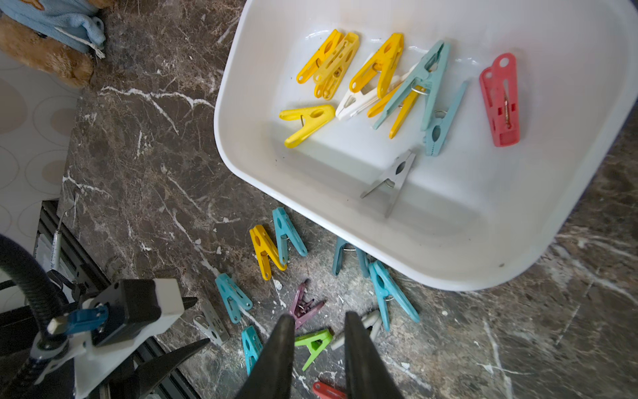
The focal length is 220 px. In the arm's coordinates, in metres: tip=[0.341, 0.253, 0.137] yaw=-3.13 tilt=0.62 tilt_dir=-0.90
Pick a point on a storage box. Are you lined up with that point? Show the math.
Storage box: at (448, 224)
Spot straight below the gripper: (370, 261)
Offset right in the image: about 0.061 m
Offset up in the image: about 0.032 m
Image right, in the arm's axes = (cos(yaw), sin(yaw)) = (cos(-3.13), sin(-3.13)) = (-1.000, -0.012)
Image up, in the arm's axes = (-sin(yaw), cos(yaw)) = (0.012, -1.000)
Move = offset right * image right + offset up * image up = 0.061 * (-1.000, -0.012) + 0.032 * (0.012, -1.000) = (-0.061, -0.033) m
Target = tip + move = (0.341, 0.253) + (-0.061, -0.033) = (0.280, 0.220) m
Distance to move = sqrt((-0.061)^2 + (-0.033)^2) = 0.069 m
Lined up (within 0.02 m)? 0.069 >= 0.02, so no
